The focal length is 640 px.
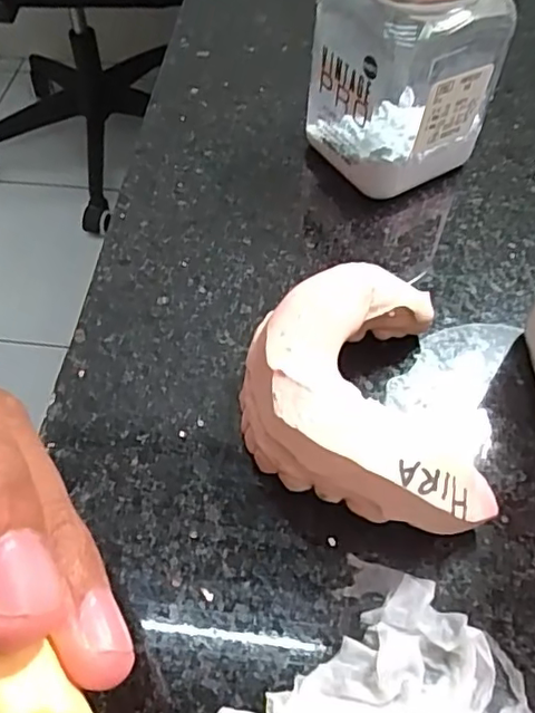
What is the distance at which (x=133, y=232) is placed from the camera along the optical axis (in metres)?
0.19

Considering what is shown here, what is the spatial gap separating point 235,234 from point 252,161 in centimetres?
3.4

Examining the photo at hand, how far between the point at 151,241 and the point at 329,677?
0.12 m

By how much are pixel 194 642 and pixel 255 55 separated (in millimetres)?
203

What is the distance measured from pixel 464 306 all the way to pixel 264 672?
0.339ft

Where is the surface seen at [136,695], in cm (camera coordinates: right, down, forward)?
(-2.5, 6.3, 11.8)

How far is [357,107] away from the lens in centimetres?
17.6

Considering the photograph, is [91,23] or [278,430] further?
[91,23]

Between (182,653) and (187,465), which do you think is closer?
(182,653)

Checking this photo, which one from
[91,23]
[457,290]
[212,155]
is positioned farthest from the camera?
[91,23]

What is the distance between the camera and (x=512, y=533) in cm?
13.7

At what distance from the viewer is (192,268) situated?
0.18 meters

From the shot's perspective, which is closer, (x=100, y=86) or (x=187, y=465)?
(x=187, y=465)

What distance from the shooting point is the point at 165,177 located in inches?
7.82

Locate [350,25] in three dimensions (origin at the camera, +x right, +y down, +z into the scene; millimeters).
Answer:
(21, -84, 166)

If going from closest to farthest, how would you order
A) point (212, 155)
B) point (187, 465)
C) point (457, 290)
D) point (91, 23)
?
point (187, 465), point (457, 290), point (212, 155), point (91, 23)

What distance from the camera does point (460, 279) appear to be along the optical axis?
0.18m

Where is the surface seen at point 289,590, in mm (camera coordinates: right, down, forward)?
(4, 47, 129)

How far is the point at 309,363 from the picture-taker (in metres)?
0.13

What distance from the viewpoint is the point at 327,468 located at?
122 mm

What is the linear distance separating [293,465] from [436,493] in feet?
0.09

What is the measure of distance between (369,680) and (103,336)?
0.10 m

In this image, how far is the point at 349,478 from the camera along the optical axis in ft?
0.40
